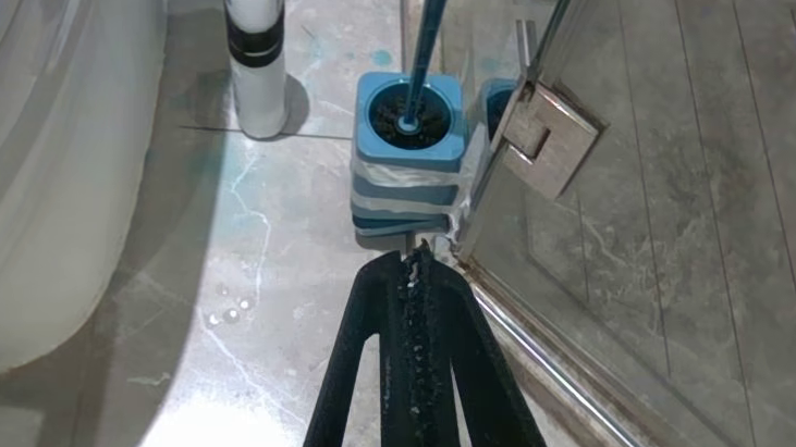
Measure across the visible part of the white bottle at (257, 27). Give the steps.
Real size ~ 5.4 cm
Endpoints: (227, 29), (283, 27)
Size in the image = sqrt((283 - 227)**2 + (29 - 27)**2) = 56 px
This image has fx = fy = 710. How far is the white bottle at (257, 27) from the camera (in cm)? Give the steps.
Distance from the camera = focal length * real size / size in the image = 710 * 5.4 / 56 = 68.5 cm
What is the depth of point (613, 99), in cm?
46.6
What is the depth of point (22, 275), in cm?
60.0
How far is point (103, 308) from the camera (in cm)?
74.7
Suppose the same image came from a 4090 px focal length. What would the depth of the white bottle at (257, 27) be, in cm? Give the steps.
Distance from the camera = focal length * real size / size in the image = 4090 * 5.4 / 56 = 394.4 cm
